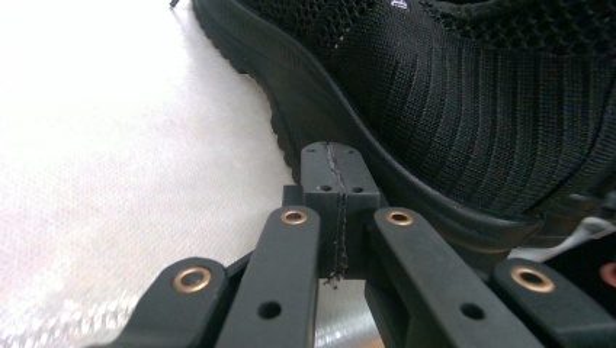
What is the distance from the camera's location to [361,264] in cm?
8.9

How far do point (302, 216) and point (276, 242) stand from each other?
0.012 meters

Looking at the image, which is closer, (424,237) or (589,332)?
(589,332)

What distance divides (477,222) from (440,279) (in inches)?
2.29

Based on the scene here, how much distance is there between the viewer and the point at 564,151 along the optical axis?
0.117 meters

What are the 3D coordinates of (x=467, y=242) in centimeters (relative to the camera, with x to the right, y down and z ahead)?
(5.4, 2.3, 10.7)

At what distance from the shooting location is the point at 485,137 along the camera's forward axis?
121 mm

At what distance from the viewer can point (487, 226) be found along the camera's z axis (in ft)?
0.340

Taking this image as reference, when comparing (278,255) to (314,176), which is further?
(314,176)

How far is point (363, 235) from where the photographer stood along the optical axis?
0.286 ft

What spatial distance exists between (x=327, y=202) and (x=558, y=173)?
0.096 metres

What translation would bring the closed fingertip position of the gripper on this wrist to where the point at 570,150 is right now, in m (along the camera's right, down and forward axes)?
(0.093, -0.004, 0.009)

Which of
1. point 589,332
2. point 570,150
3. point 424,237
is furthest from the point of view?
point 570,150

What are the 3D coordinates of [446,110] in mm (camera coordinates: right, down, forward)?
(54, -25, 123)

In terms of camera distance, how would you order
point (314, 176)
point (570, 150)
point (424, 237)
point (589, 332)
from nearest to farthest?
1. point (589, 332)
2. point (424, 237)
3. point (314, 176)
4. point (570, 150)

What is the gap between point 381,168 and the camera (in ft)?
0.376

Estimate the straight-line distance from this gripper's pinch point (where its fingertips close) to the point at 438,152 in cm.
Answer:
4.5

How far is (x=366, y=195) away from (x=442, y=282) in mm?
34

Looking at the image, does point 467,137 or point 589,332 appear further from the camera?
point 467,137

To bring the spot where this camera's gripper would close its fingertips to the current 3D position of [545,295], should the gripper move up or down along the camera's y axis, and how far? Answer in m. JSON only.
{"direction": "down", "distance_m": 0.025}

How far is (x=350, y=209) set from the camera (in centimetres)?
8.5

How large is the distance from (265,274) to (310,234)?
1.6 centimetres

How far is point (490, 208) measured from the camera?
109 millimetres

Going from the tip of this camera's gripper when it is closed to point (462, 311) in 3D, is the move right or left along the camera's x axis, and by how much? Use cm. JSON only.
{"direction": "right", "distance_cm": 2.0}

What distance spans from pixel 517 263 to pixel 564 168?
0.276 feet

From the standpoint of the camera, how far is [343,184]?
8.9 centimetres

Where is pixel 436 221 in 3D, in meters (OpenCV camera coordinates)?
(0.043, 0.016, 0.107)
